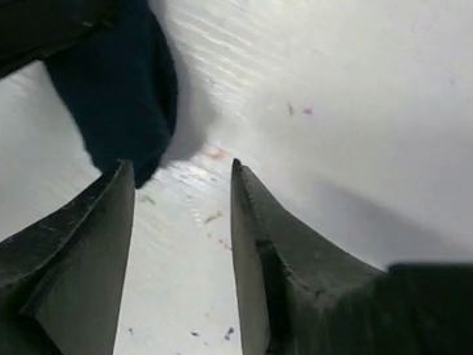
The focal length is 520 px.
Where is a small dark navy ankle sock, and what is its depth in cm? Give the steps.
Location: (113, 79)
Opposite edges: (50, 77), (164, 37)
Apparent size = sqrt((164 - 50)^2 + (77 - 37)^2) = 121 px
Real size ≈ 5.3 cm
Distance from the camera = focal length * real size / apparent size = 520 * 5.3 / 121 = 22.8 cm
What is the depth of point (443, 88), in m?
0.187
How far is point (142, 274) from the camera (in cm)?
23.2
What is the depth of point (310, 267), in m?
0.077
